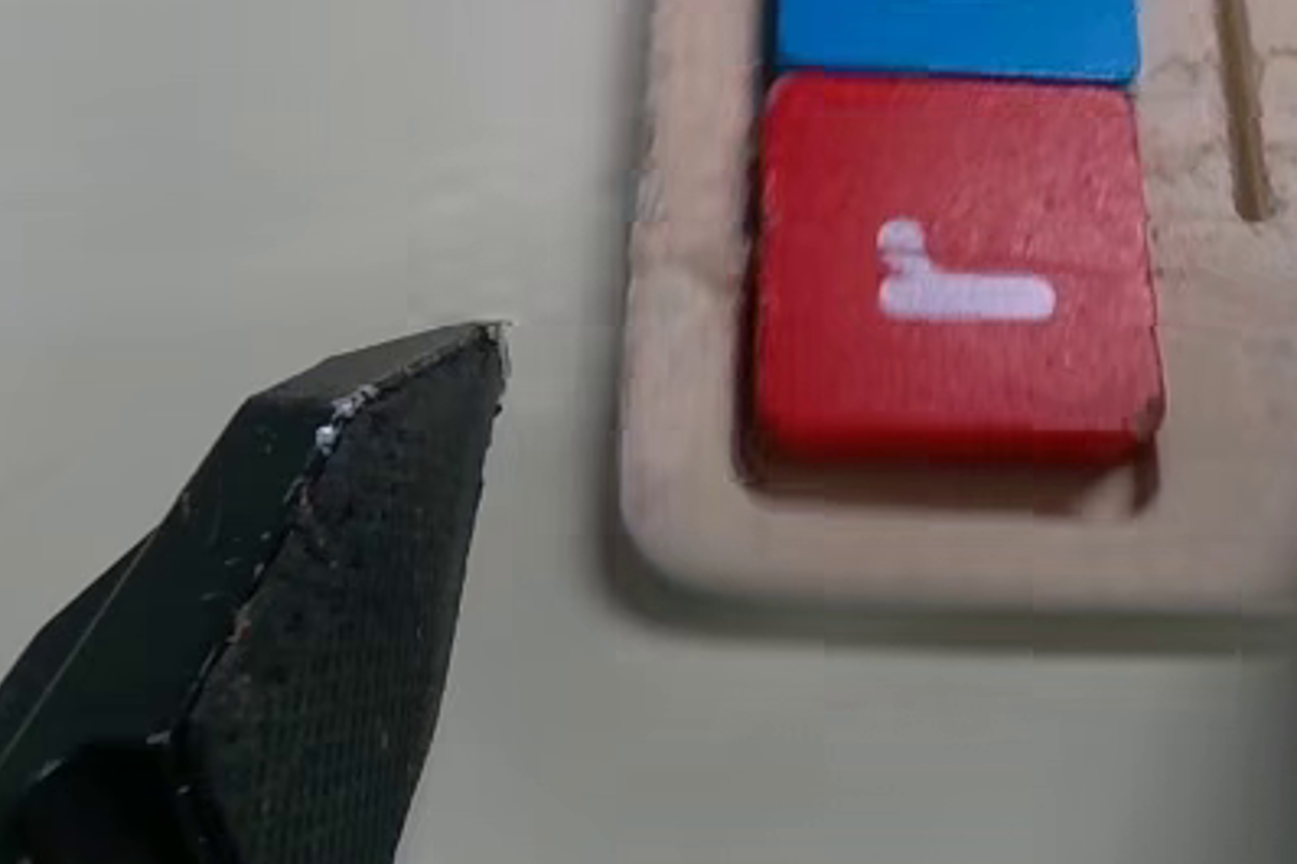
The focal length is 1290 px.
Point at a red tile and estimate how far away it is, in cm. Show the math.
Position in the image: (959, 308)
Endpoints: (759, 264), (1147, 273)
Span in the image = sqrt((1147 - 759)^2 + (273 - 264)^2) = 388 px
Actual span ≈ 2.9 cm
Distance from the camera = focal length * actual span / span in the image = 1290 * 2.9 / 388 = 9.6 cm
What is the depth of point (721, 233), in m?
0.100
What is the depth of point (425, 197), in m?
0.103
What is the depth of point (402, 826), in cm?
8.0
